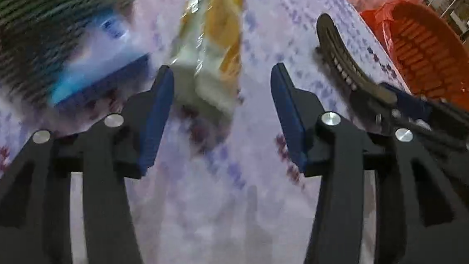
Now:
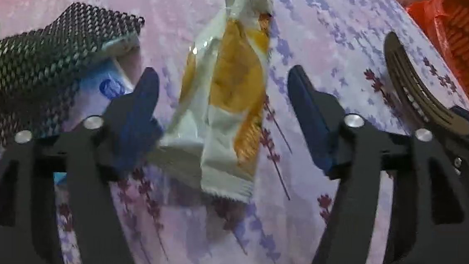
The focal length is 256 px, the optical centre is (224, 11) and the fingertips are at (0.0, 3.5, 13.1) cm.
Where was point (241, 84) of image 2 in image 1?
[225, 25]
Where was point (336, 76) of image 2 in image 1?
[292, 47]
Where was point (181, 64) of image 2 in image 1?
[170, 18]
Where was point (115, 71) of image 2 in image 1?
[117, 15]
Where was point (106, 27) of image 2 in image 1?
out of view
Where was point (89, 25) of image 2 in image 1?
out of view
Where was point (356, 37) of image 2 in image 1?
[310, 21]
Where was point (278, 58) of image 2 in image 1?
[246, 26]
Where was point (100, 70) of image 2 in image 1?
[103, 13]
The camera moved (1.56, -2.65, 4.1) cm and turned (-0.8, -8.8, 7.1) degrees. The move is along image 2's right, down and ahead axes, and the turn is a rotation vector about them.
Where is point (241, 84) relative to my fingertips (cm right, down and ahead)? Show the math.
Match in image 1: (225, 25)
Lens distortion: small
Corrected for the turn = (225, 25) rotated by (0.8, 8.8, -7.1) degrees = (266, 19)
Shift in y = 19 − 84 = -65 px
Pixels from centre = 19 − 11 = 8 px
Depth = (focal length × move down − pixels from centre × move ahead) / shift = (256 × (-2.65) − 8 × 4.1) / (-65) = (-678.4 − 32.8) / (-65) = -711.2 / (-65) = 10.9 cm
Right of the camera = (x − centre x) × depth / focal length = (241 − 224) × 10.9 / 256 = 0.7 cm
Down from the camera = (y − centre y) × depth / focal length = (84 − 11) × 10.9 / 256 = 3.1 cm
Offset = (right, down, depth) − fingertips = (0.7, 3.1, 10.9) − (0.0, 3.5, 13.1) = (0.7, -0.4, -2.2) cm
Would the fingertips close on that exact spot? yes
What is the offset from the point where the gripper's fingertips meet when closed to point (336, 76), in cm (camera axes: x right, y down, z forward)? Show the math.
Match in image 1: (292, 47)
Lens distortion: too large to triangulate
Estimated depth ≈ 15.9 cm
Right of the camera ≈ 7.7 cm
Down from the camera ≈ 4.5 cm
Offset = (right, down, depth) − fingertips = (7.7, 4.5, 15.9) − (0.0, 3.5, 13.1) = (7.7, 1.0, 2.8) cm
Would the fingertips close on that exact spot? no
